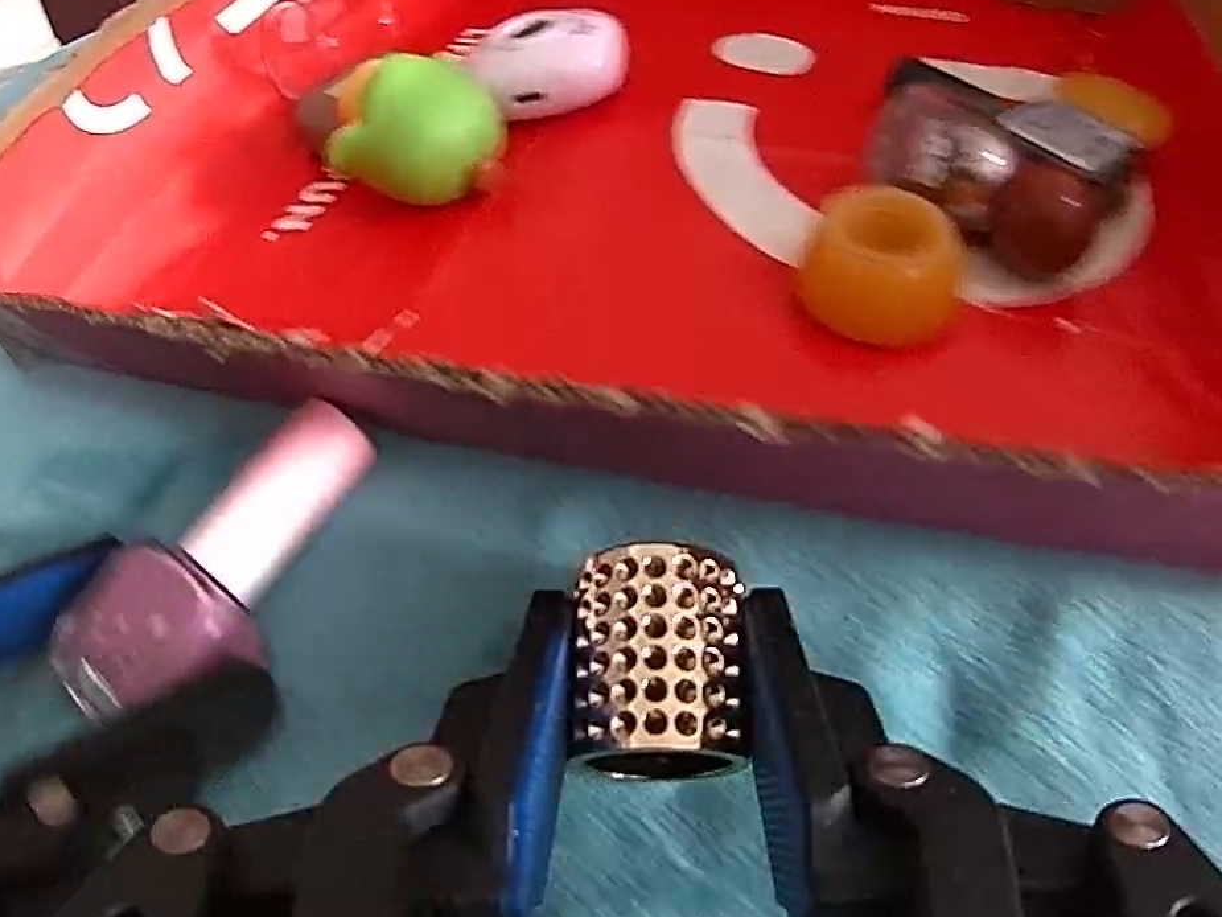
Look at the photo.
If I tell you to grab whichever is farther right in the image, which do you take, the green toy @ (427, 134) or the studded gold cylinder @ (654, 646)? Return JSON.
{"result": "the studded gold cylinder"}
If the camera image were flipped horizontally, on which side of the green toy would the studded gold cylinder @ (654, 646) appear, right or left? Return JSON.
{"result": "left"}
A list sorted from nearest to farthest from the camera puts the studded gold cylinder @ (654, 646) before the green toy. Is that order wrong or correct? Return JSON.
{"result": "correct"}
